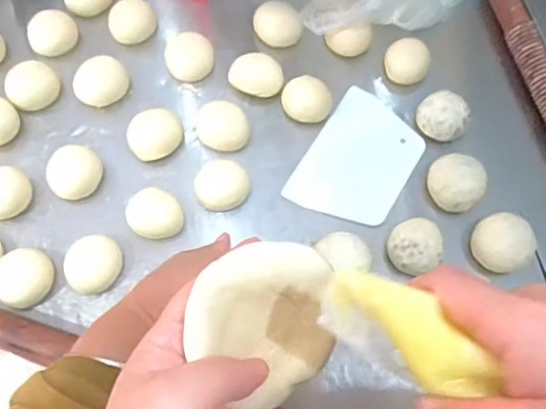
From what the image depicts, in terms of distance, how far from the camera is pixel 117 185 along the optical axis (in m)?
0.59

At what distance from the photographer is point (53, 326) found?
52.8 centimetres

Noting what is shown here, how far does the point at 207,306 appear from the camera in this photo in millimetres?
274

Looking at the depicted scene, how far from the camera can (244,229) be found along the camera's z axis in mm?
566

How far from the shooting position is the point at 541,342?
8.46 inches

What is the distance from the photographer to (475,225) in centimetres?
56.9

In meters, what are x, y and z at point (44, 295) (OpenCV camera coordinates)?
(-0.220, 0.088, 0.548)

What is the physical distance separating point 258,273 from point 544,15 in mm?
578

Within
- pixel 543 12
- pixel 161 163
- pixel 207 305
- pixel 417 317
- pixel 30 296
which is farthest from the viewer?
pixel 543 12

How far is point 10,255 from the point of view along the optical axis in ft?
1.79

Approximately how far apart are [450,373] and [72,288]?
1.321 feet

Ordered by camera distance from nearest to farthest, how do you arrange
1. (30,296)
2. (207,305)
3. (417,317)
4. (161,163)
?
1. (417,317)
2. (207,305)
3. (30,296)
4. (161,163)

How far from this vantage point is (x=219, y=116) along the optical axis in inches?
23.10

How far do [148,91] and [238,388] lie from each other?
18.07 inches

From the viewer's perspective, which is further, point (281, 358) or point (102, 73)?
point (102, 73)

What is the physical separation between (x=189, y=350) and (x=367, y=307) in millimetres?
87

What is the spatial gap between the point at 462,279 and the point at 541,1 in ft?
1.86

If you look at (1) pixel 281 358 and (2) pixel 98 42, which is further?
(2) pixel 98 42

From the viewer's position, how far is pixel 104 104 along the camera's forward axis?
626 mm

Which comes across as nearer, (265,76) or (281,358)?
(281,358)

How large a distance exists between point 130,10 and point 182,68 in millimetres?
97

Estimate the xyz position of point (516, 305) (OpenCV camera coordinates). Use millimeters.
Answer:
(98, 41, 226)

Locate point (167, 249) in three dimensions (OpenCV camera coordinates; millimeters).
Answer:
(-105, 45, 562)
